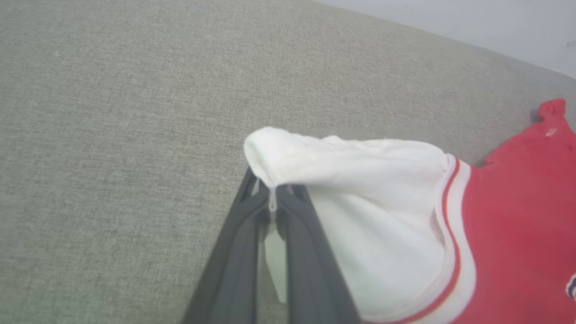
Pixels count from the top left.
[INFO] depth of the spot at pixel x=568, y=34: 595 mm
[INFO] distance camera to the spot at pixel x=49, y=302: 126 mm
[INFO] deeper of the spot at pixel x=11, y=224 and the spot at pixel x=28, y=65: the spot at pixel x=28, y=65
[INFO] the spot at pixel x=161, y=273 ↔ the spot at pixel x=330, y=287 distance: 117 mm
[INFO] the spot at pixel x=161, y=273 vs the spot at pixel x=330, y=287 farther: the spot at pixel x=161, y=273
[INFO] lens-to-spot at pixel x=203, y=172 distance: 176 mm
